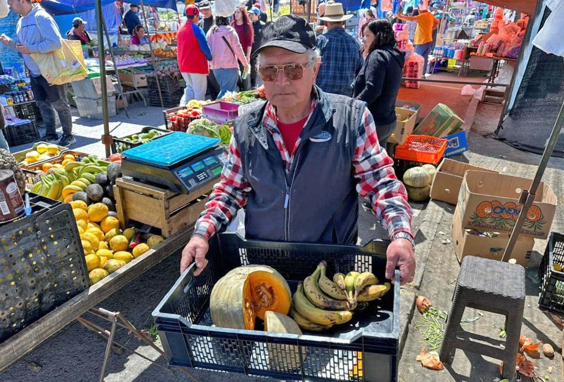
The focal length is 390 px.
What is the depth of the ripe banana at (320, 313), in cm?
155.9
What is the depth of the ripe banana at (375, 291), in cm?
160.4
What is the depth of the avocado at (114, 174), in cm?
343.0
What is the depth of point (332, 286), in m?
1.658
